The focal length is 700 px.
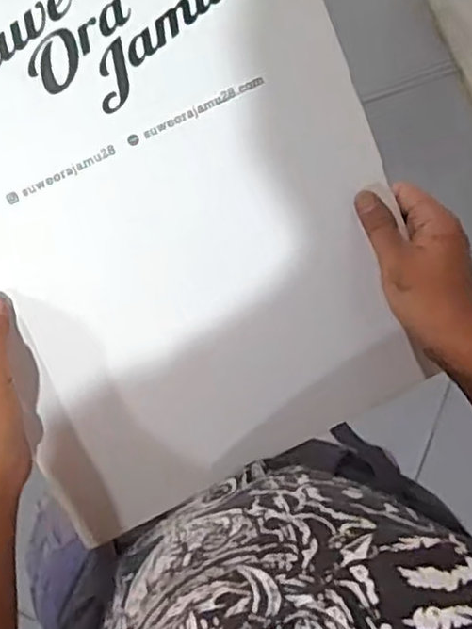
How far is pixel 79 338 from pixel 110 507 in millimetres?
128

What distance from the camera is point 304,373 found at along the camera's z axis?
1.637 feet

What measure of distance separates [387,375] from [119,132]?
24.6 cm

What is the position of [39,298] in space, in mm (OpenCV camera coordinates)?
(-128, -13, 452)

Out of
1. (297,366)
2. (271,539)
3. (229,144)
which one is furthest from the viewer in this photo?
(297,366)

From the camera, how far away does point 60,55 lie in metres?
0.405

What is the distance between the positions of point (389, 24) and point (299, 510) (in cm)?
175.1

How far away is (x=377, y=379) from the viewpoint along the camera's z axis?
50.2 cm

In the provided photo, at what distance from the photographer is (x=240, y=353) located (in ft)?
1.619

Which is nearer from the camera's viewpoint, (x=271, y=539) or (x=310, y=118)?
(x=271, y=539)

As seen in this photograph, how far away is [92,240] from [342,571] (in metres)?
0.242

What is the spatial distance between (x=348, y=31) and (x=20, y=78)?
174.1 centimetres

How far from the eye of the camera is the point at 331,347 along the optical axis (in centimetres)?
49.5

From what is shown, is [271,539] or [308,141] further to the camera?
[308,141]

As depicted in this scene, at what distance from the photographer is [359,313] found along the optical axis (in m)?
0.488

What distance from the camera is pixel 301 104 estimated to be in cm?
44.2

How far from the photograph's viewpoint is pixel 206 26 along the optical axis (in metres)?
0.418

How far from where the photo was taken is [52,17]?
39.7 cm

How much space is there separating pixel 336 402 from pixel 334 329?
53 mm

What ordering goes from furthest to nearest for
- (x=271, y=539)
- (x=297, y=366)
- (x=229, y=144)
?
(x=297, y=366)
(x=229, y=144)
(x=271, y=539)

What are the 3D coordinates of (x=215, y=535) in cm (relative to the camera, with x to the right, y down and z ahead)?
(-1.2, 11.9, 40.5)

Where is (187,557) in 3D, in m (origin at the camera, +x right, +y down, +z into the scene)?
(-0.027, 0.129, 0.396)
